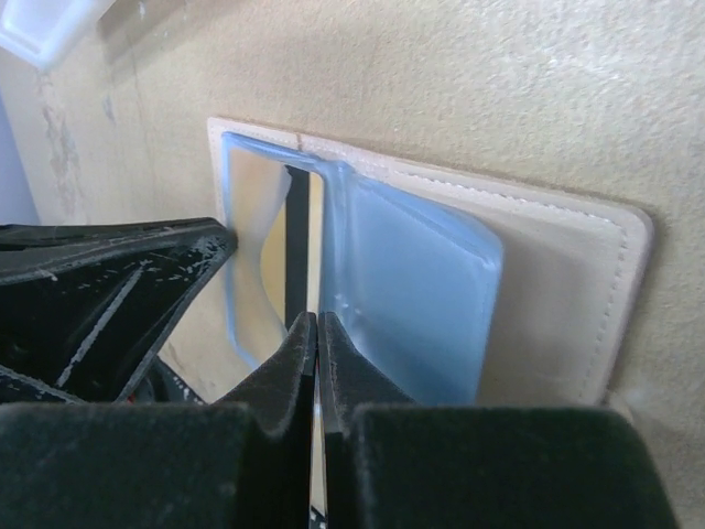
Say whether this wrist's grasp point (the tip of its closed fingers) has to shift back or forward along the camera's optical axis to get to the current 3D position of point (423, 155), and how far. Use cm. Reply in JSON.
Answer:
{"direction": "back", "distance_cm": 2.7}

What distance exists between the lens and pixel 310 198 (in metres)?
0.16

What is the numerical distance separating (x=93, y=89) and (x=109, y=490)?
0.31 metres

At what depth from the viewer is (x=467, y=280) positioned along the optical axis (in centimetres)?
12.0

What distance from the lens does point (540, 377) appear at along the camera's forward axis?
0.12 m

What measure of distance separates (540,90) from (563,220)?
2.7cm

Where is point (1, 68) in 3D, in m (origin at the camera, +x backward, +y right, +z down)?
(-0.450, -0.347, -0.194)

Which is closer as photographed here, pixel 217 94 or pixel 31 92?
pixel 217 94

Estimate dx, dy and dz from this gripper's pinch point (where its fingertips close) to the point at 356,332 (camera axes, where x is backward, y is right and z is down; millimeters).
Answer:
(-9, 12, 5)

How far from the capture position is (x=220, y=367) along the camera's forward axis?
0.876 feet

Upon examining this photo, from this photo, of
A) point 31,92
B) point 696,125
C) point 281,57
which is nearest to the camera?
point 696,125

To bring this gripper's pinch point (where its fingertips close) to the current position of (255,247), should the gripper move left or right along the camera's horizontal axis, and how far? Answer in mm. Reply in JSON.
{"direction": "left", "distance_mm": 28}

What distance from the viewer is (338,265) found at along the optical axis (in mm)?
155

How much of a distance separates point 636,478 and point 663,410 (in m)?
0.08

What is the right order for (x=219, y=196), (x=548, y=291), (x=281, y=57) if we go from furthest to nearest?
(x=219, y=196) > (x=281, y=57) > (x=548, y=291)

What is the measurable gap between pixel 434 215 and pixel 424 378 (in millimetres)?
48

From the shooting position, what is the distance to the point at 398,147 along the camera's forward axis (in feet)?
0.42

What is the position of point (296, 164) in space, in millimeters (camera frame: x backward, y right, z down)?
(-156, -18, -32)

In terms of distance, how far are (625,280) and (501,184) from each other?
0.104 ft

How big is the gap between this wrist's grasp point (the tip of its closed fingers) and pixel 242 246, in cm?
6.5

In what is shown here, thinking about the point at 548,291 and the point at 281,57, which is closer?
the point at 548,291

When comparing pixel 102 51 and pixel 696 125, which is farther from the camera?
pixel 102 51

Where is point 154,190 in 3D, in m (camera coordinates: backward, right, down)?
(-0.257, -0.109, -0.041)

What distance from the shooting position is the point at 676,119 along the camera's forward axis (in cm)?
8.3

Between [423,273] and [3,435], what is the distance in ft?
0.36

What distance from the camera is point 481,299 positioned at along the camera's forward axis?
0.390 ft

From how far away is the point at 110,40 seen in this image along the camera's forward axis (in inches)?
9.40
